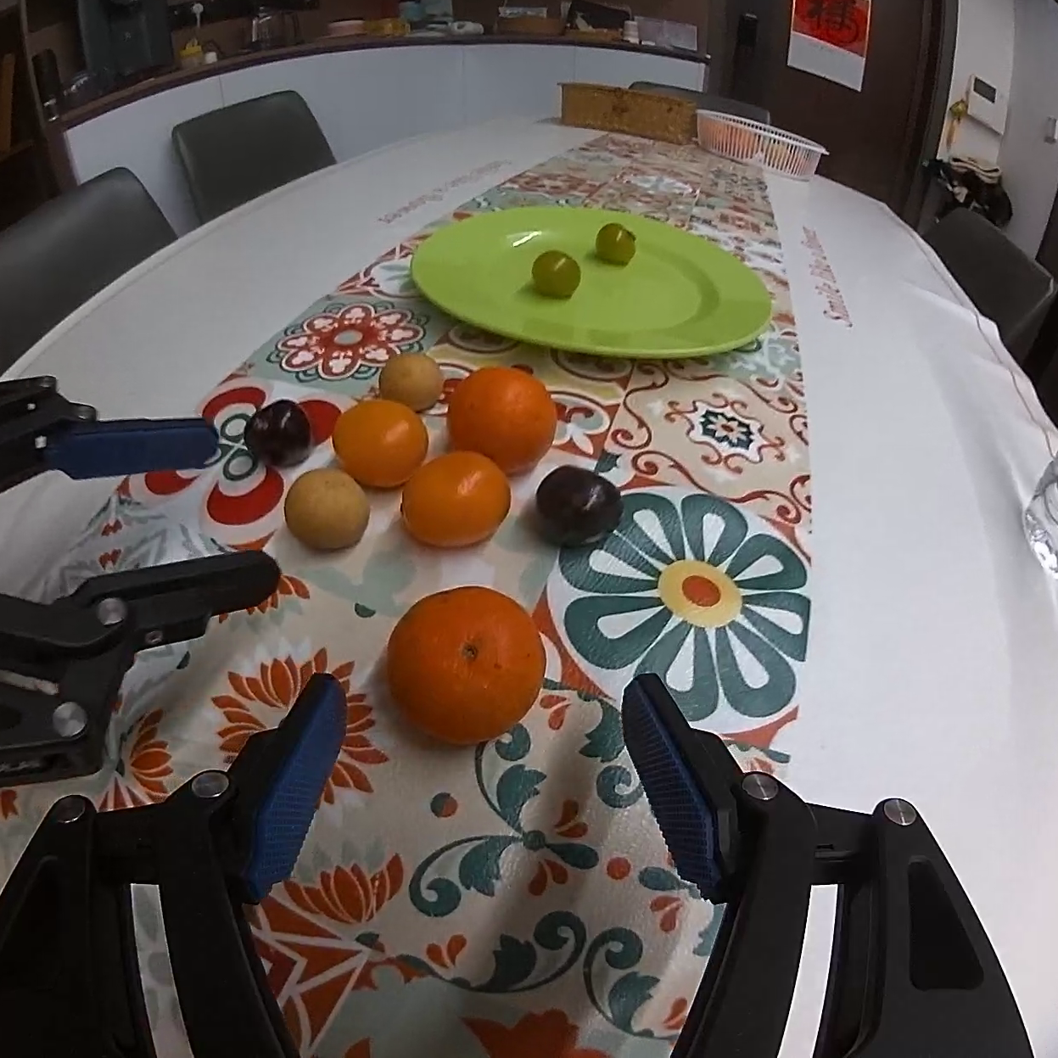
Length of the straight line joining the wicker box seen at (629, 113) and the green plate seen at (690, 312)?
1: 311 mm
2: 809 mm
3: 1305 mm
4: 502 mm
2
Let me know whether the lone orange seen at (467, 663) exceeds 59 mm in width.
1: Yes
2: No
2
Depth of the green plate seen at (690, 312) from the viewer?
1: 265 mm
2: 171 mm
1
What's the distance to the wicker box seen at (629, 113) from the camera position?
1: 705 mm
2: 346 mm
1
